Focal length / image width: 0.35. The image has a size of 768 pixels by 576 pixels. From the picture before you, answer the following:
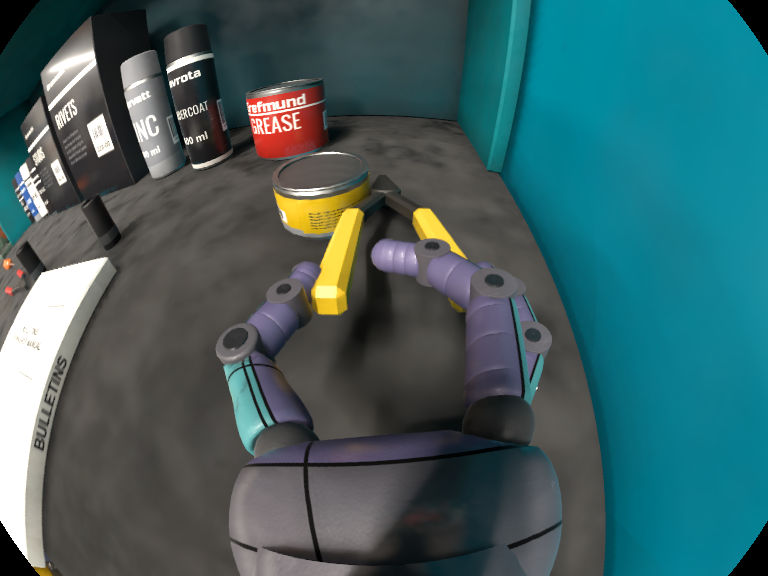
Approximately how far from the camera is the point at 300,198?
0.16 metres

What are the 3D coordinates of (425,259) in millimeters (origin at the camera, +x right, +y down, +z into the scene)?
(11, -8, 73)

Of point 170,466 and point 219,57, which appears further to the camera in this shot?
point 219,57

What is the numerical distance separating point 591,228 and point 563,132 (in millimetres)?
80

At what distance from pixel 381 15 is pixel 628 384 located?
55.0cm

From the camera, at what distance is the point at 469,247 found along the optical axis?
0.18 meters

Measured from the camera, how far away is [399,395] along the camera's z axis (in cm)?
11.5

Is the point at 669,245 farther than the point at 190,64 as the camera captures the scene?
No

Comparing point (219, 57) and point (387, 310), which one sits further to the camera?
point (219, 57)

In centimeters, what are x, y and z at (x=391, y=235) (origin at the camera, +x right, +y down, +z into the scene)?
(0.5, -3.7, 18.9)

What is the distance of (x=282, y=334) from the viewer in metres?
0.07

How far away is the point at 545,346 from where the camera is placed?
0.199 ft

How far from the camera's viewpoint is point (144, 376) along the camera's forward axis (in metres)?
0.11

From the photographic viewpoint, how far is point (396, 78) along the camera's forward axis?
37.7 cm

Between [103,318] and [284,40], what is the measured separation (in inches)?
19.88

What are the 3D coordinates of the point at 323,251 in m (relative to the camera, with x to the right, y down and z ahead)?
(-0.041, -0.025, 0.178)

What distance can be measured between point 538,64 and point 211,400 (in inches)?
13.51

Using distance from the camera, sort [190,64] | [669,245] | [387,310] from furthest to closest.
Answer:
[190,64]
[387,310]
[669,245]

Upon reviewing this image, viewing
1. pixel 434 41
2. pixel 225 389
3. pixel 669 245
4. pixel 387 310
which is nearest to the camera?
pixel 669 245

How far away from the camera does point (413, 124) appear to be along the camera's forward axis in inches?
15.66

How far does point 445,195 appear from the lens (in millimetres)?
230

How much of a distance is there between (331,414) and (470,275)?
86 mm

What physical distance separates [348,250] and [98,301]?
0.783 feet
